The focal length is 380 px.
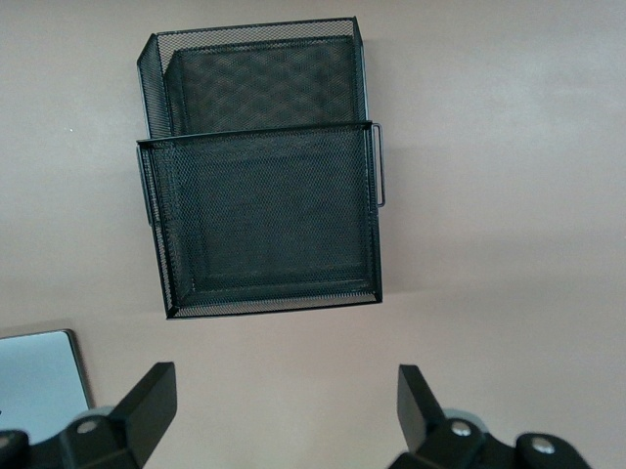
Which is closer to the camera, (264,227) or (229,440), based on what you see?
(264,227)

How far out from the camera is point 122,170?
1.805 feet

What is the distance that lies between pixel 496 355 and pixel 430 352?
0.107 metres

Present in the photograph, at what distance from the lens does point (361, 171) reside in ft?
1.465

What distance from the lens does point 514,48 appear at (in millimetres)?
527

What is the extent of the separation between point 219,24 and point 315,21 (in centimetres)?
14.9

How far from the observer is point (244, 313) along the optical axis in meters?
0.425

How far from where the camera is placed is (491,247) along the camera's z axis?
577 millimetres

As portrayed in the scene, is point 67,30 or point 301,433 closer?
point 67,30

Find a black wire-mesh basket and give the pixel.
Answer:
[259,195]

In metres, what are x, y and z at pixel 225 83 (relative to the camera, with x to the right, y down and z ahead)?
(-0.126, -0.215, 0.530)

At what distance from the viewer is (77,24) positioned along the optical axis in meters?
0.516

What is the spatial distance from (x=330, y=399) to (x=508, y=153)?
1.549 feet

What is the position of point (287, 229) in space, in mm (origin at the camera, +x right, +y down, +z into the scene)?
(-40, -10, 542)

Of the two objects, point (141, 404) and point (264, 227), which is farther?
point (264, 227)

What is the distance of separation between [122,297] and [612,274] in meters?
0.763

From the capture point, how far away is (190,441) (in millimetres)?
631

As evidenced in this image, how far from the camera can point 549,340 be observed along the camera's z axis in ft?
1.980
